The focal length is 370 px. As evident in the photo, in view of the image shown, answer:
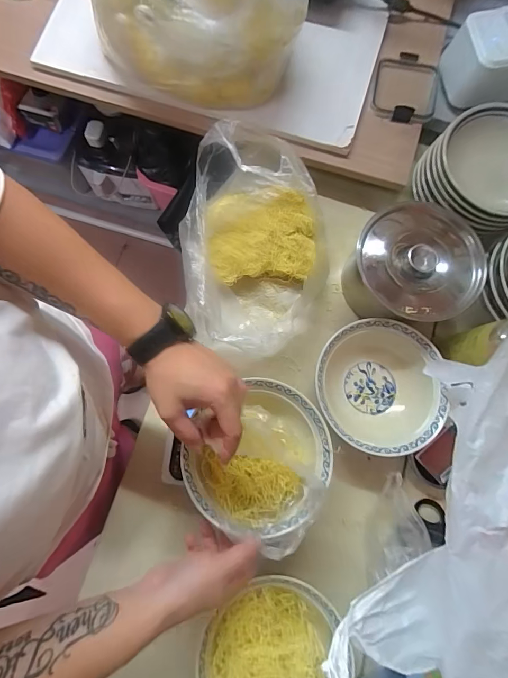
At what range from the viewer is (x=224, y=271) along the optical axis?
581 millimetres

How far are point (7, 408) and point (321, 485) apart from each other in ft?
1.189

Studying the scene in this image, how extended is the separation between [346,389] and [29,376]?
439mm

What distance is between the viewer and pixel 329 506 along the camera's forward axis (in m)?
0.588

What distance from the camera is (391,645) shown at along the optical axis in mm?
360

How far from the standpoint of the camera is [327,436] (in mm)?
493

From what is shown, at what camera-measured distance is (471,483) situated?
1.118 ft

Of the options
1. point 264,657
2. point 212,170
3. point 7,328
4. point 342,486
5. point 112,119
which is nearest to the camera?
point 7,328

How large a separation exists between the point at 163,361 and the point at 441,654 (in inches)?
14.38

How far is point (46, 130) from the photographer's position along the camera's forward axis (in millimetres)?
1118

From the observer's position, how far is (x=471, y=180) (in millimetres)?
589

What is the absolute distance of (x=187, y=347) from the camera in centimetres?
37.5

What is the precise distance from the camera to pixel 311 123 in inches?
23.45

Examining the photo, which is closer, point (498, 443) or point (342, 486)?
point (498, 443)

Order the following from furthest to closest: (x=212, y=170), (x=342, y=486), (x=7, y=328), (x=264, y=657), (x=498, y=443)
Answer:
(x=342, y=486)
(x=212, y=170)
(x=264, y=657)
(x=498, y=443)
(x=7, y=328)

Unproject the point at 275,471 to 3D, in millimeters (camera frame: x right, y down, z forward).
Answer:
(20, 155, 459)

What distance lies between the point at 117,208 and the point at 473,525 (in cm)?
138.9

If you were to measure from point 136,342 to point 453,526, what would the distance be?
1.069 feet

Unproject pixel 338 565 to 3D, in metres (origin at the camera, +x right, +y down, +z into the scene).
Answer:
(0.110, 0.305, 0.542)

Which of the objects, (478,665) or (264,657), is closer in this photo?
(478,665)

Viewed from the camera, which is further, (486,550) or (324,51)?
(324,51)

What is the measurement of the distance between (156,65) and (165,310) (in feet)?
1.313

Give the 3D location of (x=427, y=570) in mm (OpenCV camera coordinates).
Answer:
(154, 208, 369)
